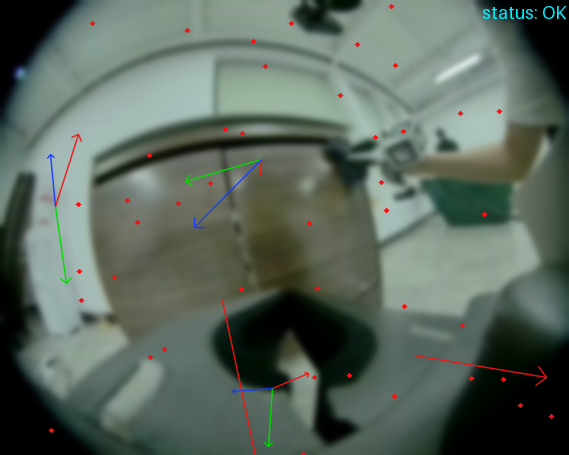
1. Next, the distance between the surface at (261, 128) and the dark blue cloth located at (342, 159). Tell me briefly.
22.5 cm or so.
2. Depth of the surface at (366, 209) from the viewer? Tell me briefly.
36.7 cm from the camera.
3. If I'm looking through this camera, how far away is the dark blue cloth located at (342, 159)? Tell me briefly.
About 32.6 cm from the camera.
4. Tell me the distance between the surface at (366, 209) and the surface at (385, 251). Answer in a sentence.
I get 101.2 cm.
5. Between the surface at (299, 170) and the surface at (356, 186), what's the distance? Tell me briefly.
About 18.4 cm apart.
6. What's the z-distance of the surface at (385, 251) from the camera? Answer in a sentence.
The camera is 105.9 cm from the surface at (385, 251).
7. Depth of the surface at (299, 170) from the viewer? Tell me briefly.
30.9 cm or so.
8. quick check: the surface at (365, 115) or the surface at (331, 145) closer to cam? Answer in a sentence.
It's the surface at (331, 145).
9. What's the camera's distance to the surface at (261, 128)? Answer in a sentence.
It's 28.4 cm away.
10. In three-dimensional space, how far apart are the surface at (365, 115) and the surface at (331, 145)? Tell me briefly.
Looks like 213.0 cm.
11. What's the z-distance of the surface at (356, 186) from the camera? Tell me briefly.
Maybe 36.1 cm.
